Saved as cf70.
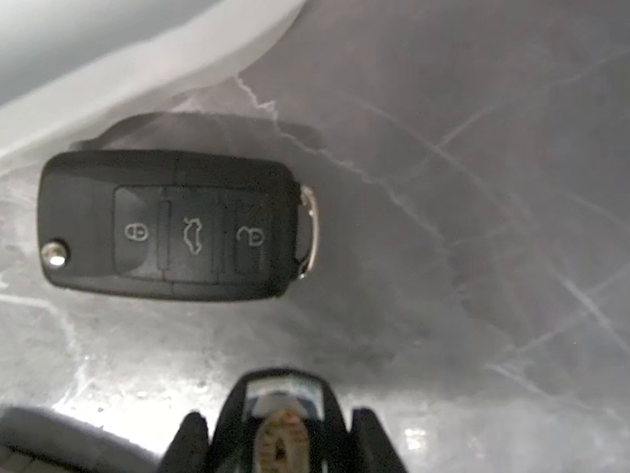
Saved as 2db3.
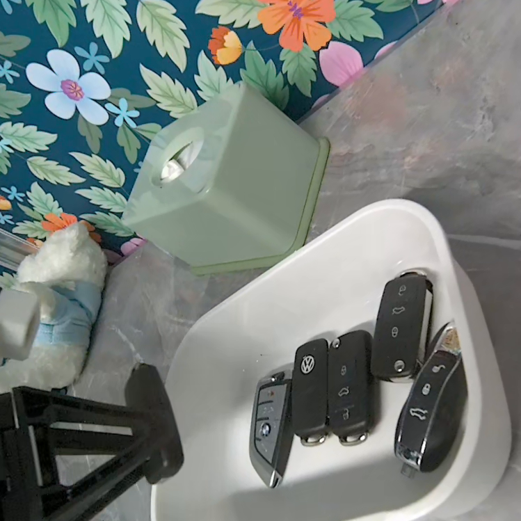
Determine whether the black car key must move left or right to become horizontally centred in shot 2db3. left
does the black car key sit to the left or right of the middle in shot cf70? left
